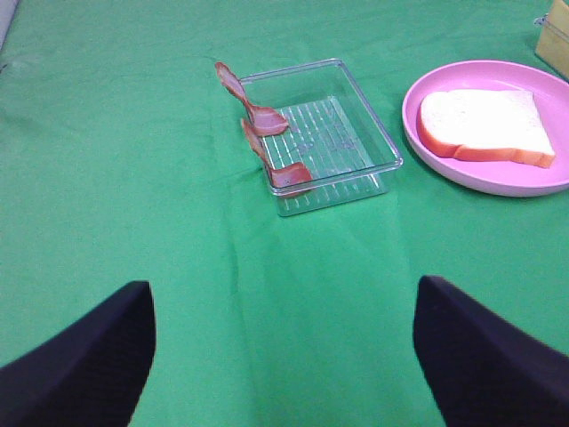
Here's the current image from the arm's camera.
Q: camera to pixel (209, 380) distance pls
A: Along the camera's viewing axis, pixel (209, 380) is 348 mm out.
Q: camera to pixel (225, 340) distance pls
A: Along the camera's viewing axis, pixel (225, 340) is 368 mm out.
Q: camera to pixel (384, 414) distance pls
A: Along the camera's viewing axis, pixel (384, 414) is 326 mm out.
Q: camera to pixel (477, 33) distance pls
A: Along the camera's viewing axis, pixel (477, 33) is 649 mm out.
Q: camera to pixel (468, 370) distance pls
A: Along the camera's viewing axis, pixel (468, 370) is 92 mm out.
